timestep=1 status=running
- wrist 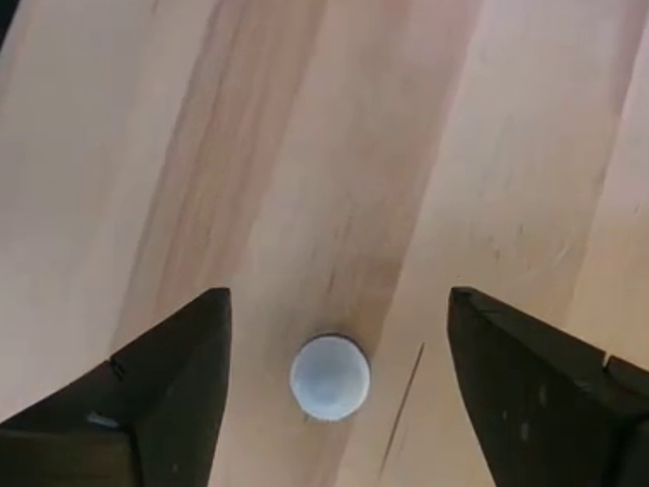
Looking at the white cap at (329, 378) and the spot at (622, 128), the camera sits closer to the white cap at (329, 378).
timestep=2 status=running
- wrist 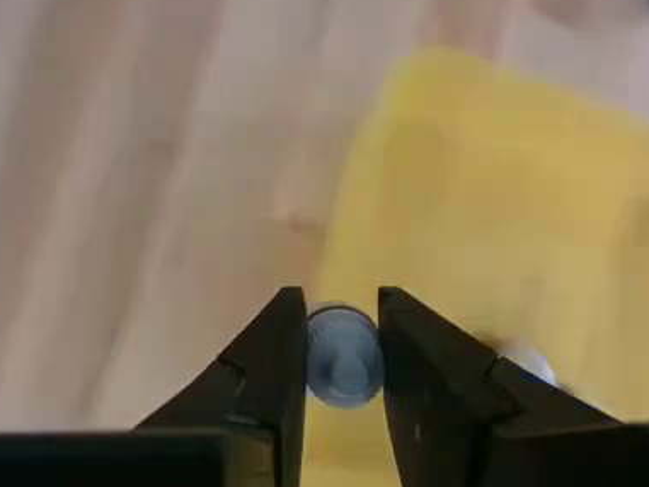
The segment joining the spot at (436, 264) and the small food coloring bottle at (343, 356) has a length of 18 cm.
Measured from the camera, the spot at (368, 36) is 26 cm away.
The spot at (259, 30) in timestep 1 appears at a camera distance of 17 cm.
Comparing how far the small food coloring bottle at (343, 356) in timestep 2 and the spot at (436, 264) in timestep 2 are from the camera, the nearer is the small food coloring bottle at (343, 356) in timestep 2.
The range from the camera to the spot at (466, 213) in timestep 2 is 27 cm.
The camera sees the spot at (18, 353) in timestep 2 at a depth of 23 cm.
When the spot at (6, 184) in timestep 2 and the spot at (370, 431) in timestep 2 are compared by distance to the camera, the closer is the spot at (6, 184) in timestep 2.
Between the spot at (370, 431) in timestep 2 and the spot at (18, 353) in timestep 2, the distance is 16 cm.
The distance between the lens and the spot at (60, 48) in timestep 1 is 17 cm.
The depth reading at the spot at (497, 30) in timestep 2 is 28 cm.
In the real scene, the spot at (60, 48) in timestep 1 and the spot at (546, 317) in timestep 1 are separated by 17 cm, point to point.
